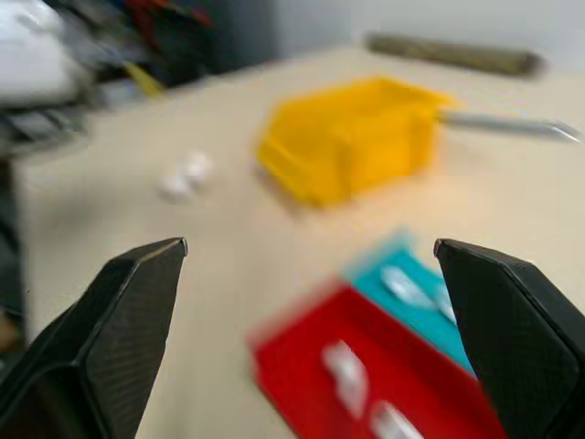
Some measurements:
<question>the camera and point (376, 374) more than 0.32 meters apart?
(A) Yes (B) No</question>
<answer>(B) No</answer>
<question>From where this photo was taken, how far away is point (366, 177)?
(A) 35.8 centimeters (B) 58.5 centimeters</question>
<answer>(A) 35.8 centimeters</answer>
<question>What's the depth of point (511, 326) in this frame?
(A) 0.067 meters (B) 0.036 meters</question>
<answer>(A) 0.067 meters</answer>
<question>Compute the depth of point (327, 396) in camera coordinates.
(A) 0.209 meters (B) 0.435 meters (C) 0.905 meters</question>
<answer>(A) 0.209 meters</answer>
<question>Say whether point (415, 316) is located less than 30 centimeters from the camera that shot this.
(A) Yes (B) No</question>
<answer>(A) Yes</answer>
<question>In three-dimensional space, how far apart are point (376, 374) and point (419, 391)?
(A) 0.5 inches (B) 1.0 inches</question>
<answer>(B) 1.0 inches</answer>
